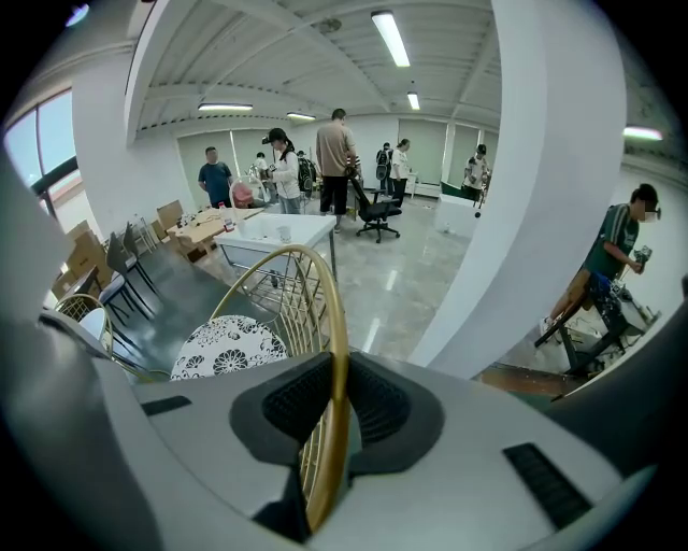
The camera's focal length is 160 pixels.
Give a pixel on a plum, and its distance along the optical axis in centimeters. no plum in view
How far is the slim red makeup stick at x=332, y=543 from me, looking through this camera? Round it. not in frame
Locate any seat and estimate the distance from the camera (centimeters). x=228, y=350, 35 cm
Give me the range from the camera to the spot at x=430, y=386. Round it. roughly 6 cm
